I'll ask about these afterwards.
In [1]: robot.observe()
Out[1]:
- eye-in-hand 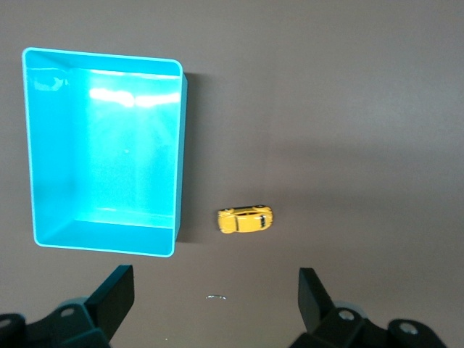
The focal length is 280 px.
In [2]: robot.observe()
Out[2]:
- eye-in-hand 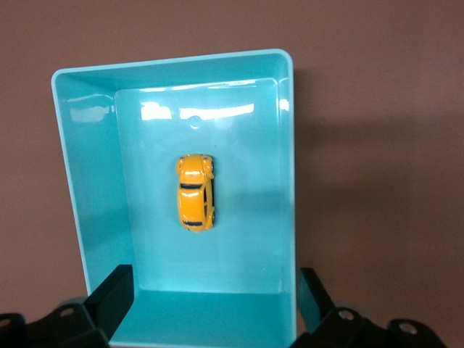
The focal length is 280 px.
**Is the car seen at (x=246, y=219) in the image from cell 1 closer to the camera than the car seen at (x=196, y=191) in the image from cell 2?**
no

